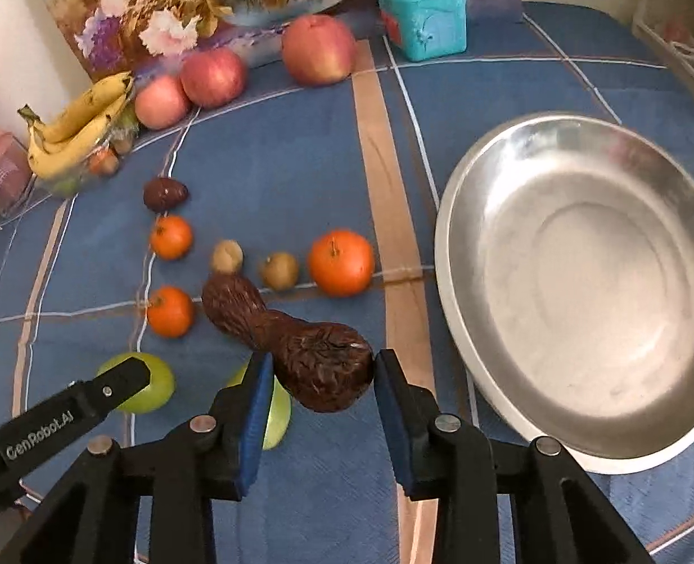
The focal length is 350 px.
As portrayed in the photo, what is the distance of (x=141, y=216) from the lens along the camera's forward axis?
29.0cm

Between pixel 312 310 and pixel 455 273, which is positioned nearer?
pixel 455 273

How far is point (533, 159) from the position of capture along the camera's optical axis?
0.673 feet

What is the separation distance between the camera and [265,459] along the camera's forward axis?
179mm

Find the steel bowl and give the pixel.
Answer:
(603, 418)

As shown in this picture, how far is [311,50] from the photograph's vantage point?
263mm

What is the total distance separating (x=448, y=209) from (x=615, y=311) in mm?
126

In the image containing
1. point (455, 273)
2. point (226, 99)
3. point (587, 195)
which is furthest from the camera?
point (226, 99)

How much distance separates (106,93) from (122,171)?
101 mm

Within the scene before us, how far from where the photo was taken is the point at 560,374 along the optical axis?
161mm

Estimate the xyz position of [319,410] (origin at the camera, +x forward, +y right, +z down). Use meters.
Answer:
(0.117, -0.009, 0.046)

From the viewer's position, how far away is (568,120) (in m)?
0.188

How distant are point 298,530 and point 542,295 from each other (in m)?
0.194

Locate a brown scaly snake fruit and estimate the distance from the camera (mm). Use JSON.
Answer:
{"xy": [324, 370], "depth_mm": 111}

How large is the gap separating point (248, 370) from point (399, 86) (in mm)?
278

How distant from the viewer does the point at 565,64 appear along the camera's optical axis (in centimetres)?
25.0

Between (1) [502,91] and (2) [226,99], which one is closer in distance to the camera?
(1) [502,91]

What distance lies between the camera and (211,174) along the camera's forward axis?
0.931ft

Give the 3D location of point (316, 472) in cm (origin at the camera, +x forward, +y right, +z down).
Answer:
(17.1, -1.5, 10.6)
